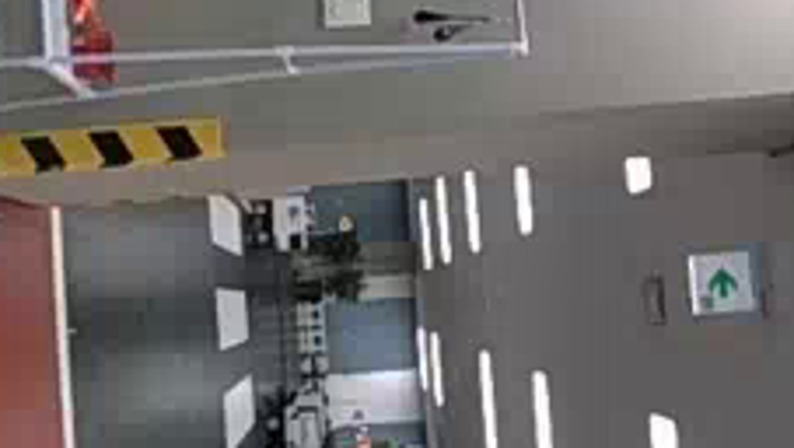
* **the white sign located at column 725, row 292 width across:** 0.24 m
